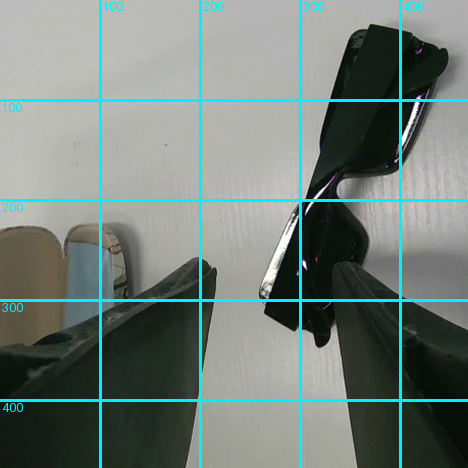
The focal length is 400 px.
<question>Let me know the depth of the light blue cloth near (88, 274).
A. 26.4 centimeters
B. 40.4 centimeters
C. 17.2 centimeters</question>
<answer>A. 26.4 centimeters</answer>
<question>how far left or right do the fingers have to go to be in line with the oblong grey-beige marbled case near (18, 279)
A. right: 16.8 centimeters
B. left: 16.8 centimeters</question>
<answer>B. left: 16.8 centimeters</answer>
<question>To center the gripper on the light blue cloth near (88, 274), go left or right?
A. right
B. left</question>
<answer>B. left</answer>
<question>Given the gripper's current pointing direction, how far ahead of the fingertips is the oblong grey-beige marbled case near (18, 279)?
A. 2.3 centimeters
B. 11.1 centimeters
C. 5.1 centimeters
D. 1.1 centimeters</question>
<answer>C. 5.1 centimeters</answer>
